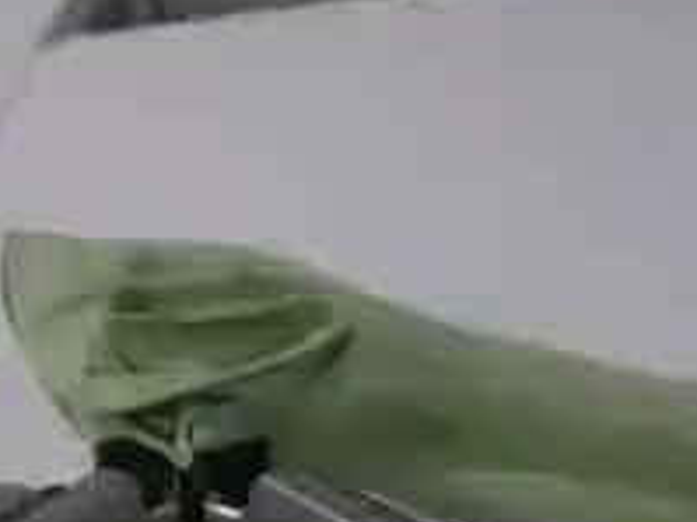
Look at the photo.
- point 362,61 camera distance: 22.8 inches
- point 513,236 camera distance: 17.7 inches
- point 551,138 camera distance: 19.7 inches
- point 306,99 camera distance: 21.9 inches
